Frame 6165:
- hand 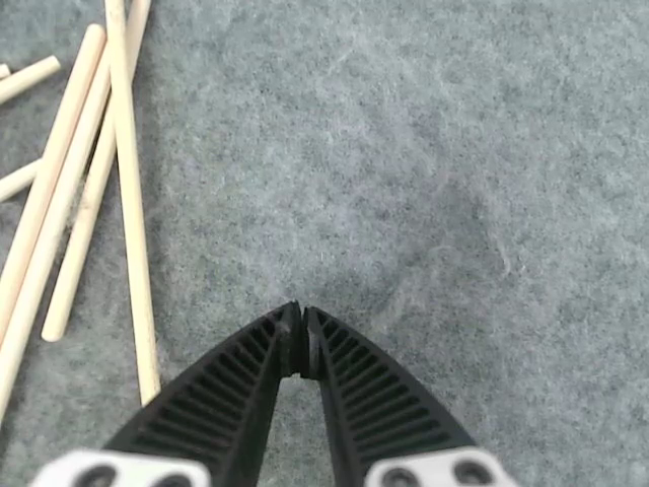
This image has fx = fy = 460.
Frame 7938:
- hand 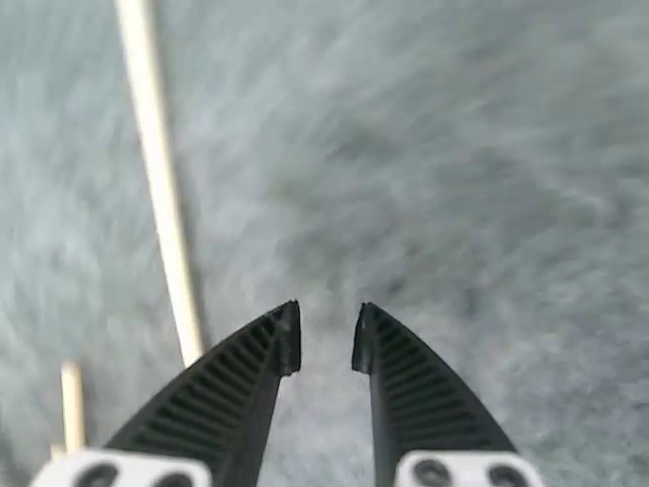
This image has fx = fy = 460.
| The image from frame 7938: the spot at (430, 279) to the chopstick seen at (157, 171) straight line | 86 mm |
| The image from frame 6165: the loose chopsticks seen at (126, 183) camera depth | 146 mm |
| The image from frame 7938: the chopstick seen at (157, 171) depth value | 138 mm |
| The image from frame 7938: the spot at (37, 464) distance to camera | 168 mm |
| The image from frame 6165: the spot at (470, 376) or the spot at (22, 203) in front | The spot at (22, 203) |
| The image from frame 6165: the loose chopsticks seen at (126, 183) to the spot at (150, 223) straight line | 15 mm |
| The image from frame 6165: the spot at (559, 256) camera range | 194 mm |
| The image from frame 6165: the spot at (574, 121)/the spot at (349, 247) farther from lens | The spot at (574, 121) |
